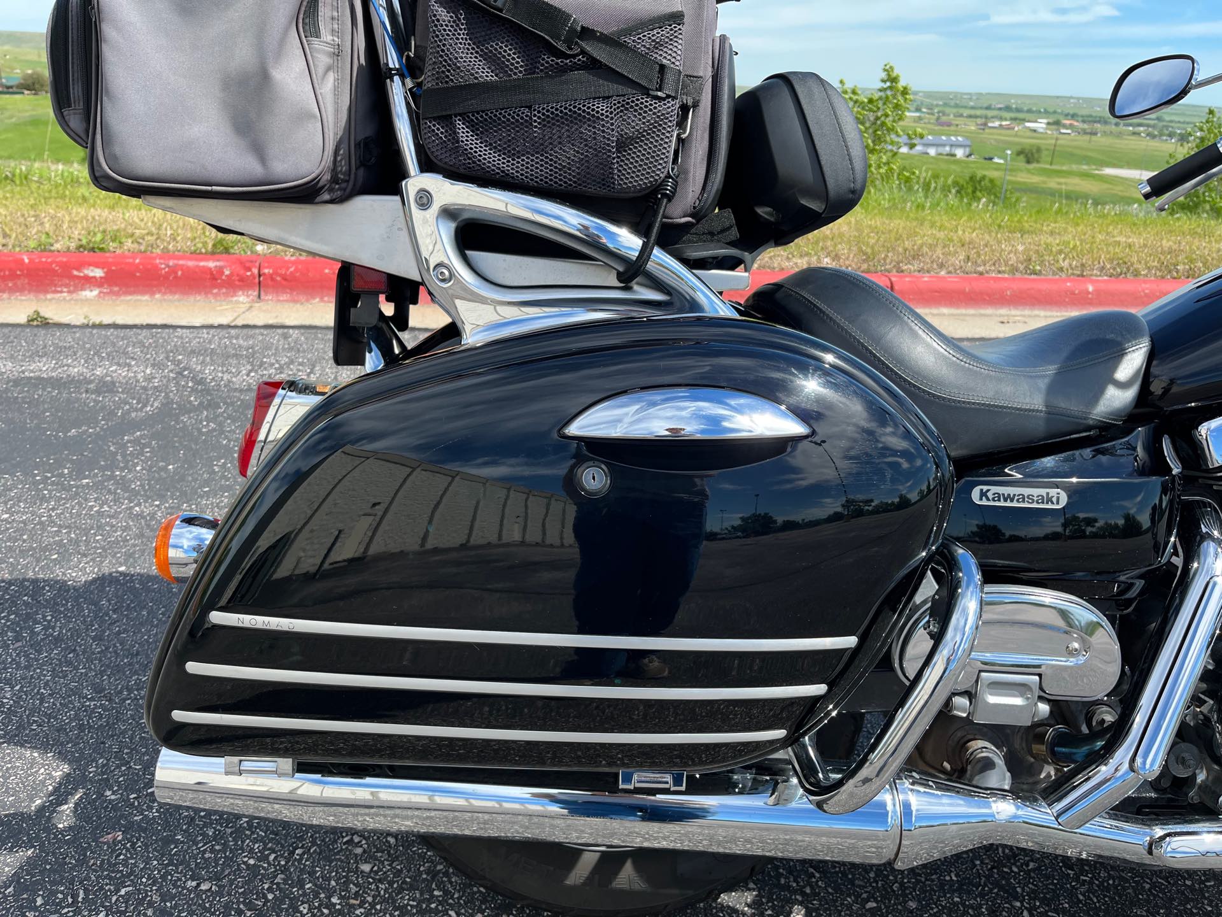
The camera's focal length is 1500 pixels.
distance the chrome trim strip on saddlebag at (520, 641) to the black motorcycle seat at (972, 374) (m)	0.46
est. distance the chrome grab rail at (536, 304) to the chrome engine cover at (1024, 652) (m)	0.51
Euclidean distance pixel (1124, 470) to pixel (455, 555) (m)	0.58
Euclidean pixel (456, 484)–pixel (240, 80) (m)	0.39
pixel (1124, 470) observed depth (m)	1.29
